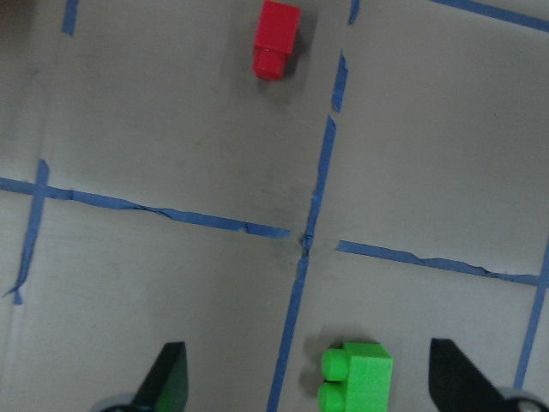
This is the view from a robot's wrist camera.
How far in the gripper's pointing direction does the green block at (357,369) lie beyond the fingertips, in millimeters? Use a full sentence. Along where the gripper points, the separation between its tips and the green block at (357,369) is 176 millimeters.
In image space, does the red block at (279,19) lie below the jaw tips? No.
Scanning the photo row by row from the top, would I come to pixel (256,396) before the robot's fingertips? No.
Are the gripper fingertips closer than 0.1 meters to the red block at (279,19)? No.
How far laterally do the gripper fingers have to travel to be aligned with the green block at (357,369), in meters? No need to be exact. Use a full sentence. Centering the tool tip on the green block at (357,369) calls for a sideways translation of 0.06 meters to the right.
